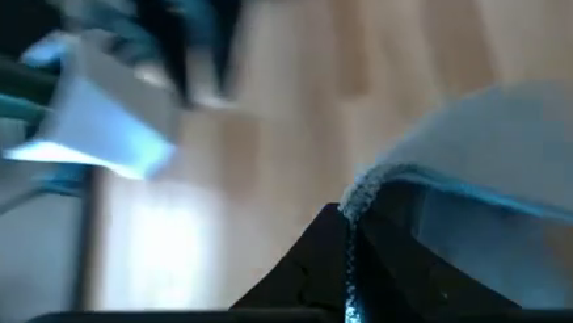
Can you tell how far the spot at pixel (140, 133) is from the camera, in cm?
50.5 centimeters

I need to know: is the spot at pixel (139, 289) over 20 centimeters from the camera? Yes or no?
yes

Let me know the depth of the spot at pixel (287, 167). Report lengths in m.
0.401 meters

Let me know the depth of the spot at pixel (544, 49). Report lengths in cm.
27.7 centimeters

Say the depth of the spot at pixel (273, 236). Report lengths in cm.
39.3 centimeters

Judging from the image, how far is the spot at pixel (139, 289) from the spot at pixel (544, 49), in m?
0.465 meters

